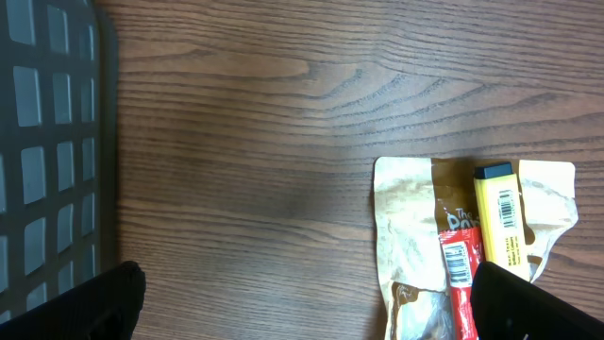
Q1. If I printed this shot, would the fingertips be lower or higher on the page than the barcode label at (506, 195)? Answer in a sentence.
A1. In the shot, the fingertips appear lower than the barcode label at (506, 195).

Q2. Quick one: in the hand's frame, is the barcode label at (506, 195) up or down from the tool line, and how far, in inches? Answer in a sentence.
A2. It's 1.2in down.

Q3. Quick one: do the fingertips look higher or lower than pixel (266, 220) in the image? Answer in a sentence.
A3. The fingertips are lower in the image.

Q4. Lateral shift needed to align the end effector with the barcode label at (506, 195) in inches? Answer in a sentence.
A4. It's 5.4in right.

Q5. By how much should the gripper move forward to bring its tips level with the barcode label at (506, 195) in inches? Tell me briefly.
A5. About 4.1in, forward only.

